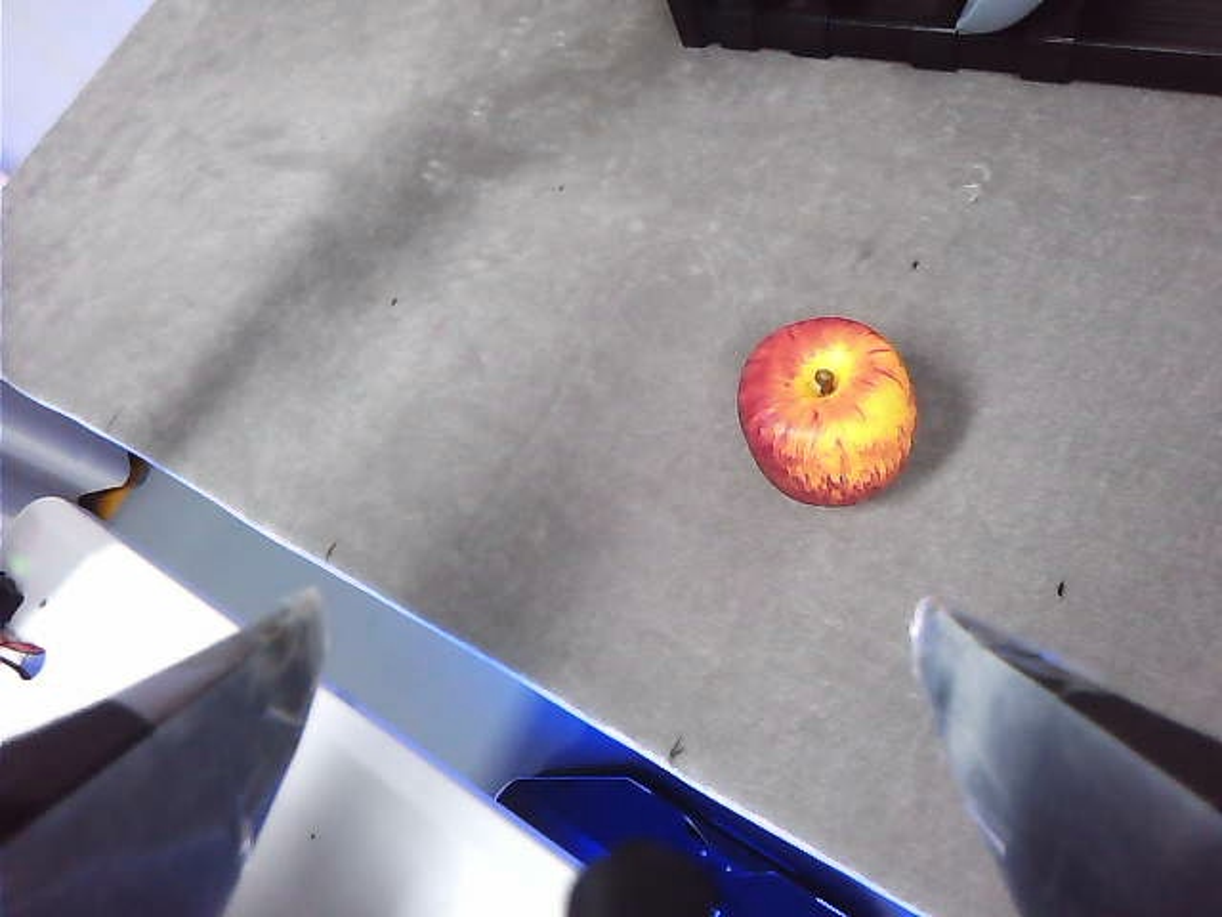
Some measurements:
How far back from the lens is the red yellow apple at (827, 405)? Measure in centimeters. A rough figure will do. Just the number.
33
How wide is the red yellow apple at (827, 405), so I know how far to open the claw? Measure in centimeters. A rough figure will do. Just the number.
7
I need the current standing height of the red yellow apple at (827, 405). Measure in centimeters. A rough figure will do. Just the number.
6
